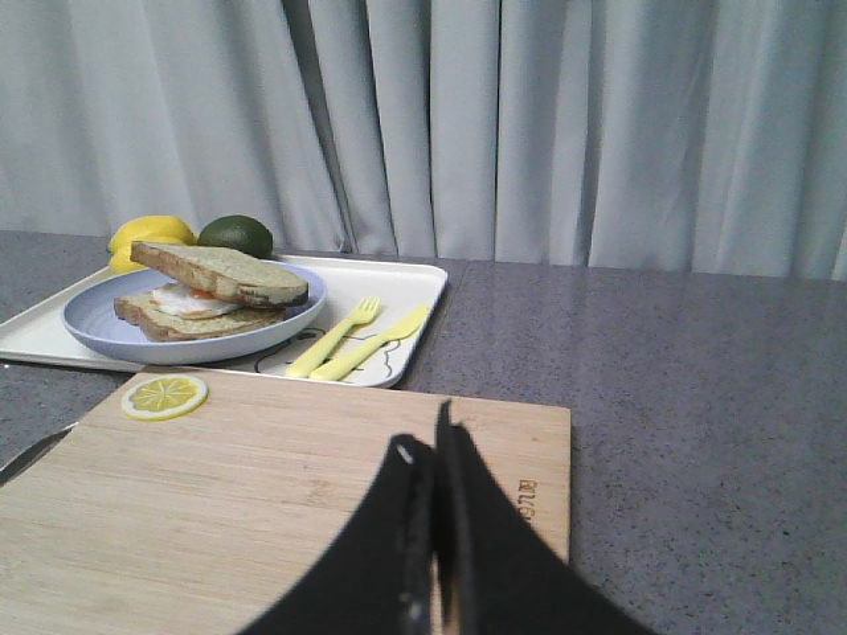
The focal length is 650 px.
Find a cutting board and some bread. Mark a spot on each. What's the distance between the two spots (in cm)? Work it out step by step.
Cutting board: at (175, 525), depth ≈ 35.6 cm
Bread: at (240, 278), depth ≈ 54.6 cm
Gap in the image plane ≈ 14.2 cm
Depth gap = 54.6 − 35.6 = 19.0 cm
Straight-line distance = √(gap in the image plane² + depth gap²) = √(14.2² + 19.0²) = 23.7 cm
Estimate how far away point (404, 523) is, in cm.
8.3
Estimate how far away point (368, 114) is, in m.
0.739
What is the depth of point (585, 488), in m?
0.401
